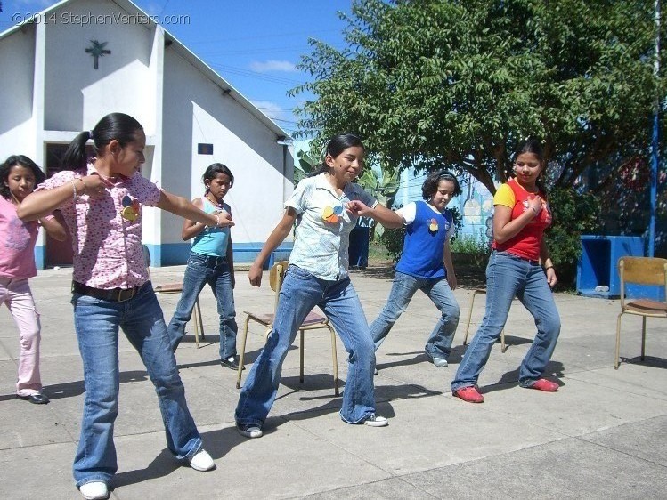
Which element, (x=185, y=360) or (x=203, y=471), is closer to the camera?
(x=203, y=471)

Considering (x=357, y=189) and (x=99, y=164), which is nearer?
(x=99, y=164)

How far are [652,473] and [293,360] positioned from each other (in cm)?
360

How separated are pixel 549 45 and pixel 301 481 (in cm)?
1054

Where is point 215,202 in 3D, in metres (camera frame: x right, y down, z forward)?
(-1.08, -0.44, 6.84)

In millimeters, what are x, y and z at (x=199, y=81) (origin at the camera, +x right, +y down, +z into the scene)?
(-3119, -3941, 17330)

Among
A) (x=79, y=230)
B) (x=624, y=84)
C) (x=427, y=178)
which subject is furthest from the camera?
(x=624, y=84)

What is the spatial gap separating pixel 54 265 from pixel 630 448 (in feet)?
46.1

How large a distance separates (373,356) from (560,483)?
1377 mm

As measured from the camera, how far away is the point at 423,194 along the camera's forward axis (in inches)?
284

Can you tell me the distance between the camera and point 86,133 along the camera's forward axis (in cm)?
395

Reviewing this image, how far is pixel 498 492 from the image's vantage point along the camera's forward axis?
388 cm

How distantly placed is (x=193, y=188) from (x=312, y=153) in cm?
309

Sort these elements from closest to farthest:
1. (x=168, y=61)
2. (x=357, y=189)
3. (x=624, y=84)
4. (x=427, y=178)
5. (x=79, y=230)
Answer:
(x=79, y=230)
(x=357, y=189)
(x=427, y=178)
(x=624, y=84)
(x=168, y=61)

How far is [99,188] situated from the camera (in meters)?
3.57

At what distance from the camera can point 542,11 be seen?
12271 mm

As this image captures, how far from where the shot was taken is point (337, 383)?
5855mm

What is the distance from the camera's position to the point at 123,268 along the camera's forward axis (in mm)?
3755

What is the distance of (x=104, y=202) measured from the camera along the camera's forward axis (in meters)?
3.74

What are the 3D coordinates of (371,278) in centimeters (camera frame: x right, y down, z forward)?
(79, 60, 1533)

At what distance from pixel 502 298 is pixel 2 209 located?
3808 mm

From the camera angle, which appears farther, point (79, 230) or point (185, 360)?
point (185, 360)

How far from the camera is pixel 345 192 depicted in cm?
494
